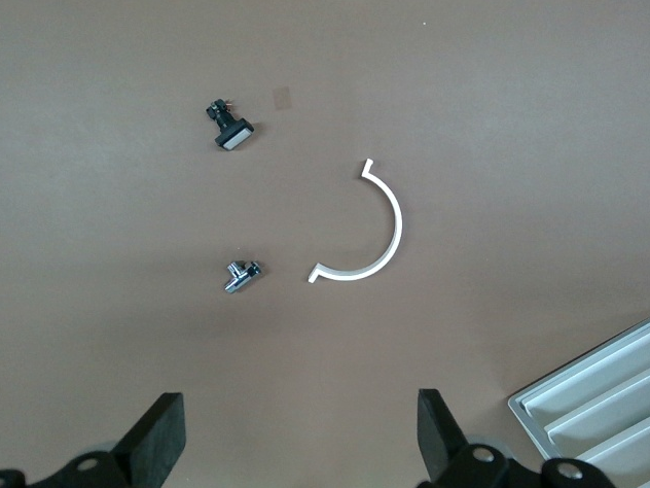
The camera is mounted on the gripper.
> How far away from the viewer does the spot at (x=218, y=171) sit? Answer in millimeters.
579 mm
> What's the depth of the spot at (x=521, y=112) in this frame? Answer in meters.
0.547 m
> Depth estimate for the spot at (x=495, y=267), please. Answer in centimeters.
58.4 cm
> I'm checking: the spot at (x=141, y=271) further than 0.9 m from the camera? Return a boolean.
false
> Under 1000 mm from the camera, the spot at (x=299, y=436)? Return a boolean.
true
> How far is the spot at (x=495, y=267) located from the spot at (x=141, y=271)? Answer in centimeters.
53.3 cm
